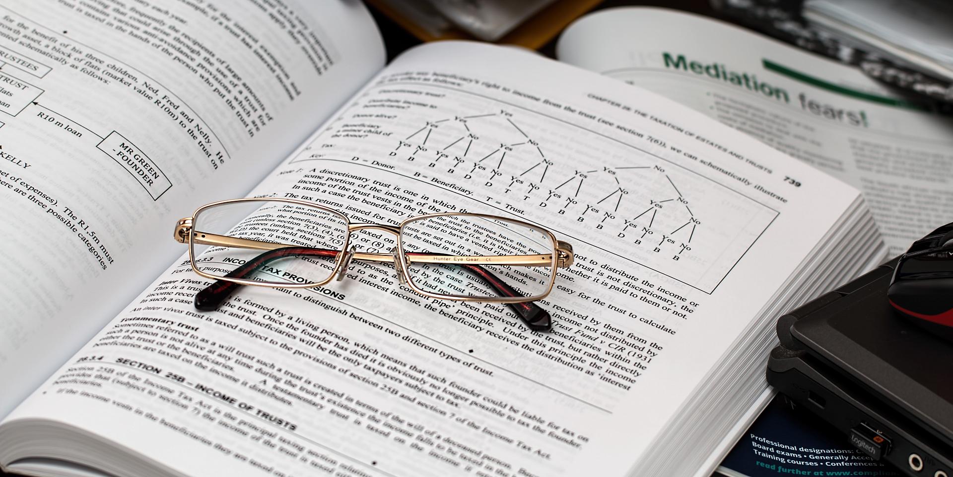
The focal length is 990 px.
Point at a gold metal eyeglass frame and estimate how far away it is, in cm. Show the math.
Pixel: (391, 258)
Endpoints: (173, 235), (571, 263)
Span in the image = √((571 − 173)² + (263 − 235)²) = 399 px
True span ≈ 13.2 cm
Depth = focal length × true span / span in the image = 990 × 13.2 / 399 = 32.8 cm
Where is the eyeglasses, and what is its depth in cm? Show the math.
Pixel: (332, 253)
Endpoints: (174, 236), (569, 264)
Span in the image = √((569 − 174)² + (264 − 236)²) = 396 px
True span ≈ 13.4 cm
Depth = focal length × true span / span in the image = 990 × 13.4 / 396 = 33.5 cm
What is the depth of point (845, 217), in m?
0.36
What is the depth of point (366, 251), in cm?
33.6
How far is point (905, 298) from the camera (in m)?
0.30
